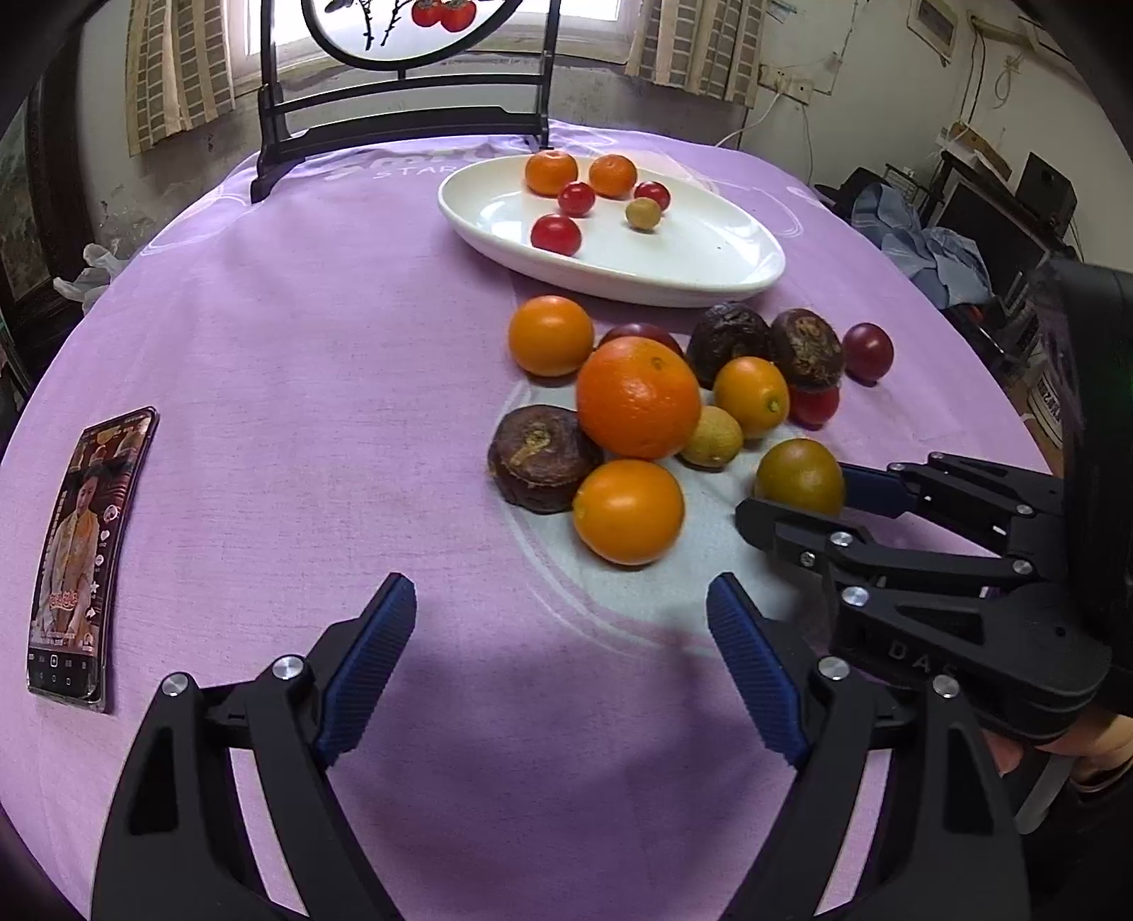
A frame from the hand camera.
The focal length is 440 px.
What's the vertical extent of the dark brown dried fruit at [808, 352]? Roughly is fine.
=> 5 cm.
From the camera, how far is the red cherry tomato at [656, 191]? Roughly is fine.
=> 31 cm.
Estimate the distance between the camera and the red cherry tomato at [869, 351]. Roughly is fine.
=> 22 cm.
